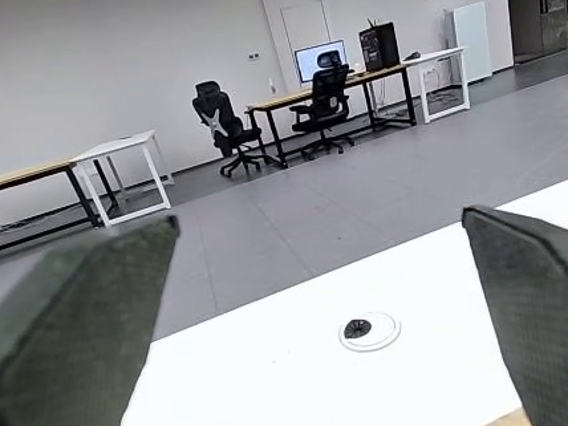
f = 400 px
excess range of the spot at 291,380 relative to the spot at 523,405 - 28.8 centimetres
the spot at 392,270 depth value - 48.5 centimetres
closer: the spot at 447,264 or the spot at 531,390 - The spot at 531,390
